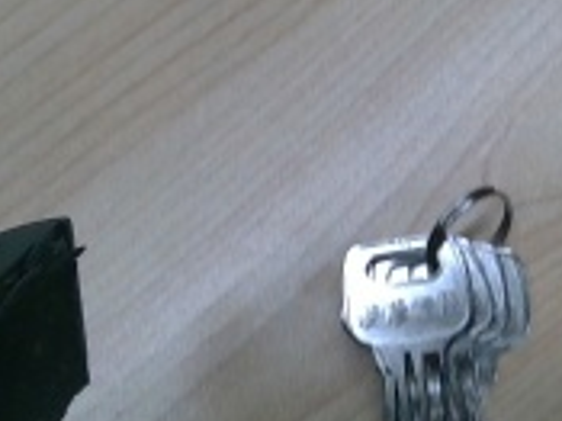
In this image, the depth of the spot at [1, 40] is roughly 16cm.
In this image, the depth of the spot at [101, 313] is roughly 15cm.
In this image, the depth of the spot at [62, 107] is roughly 16cm.
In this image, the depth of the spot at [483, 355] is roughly 13cm.
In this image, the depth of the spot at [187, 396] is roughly 14cm.
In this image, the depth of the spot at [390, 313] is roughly 13cm.
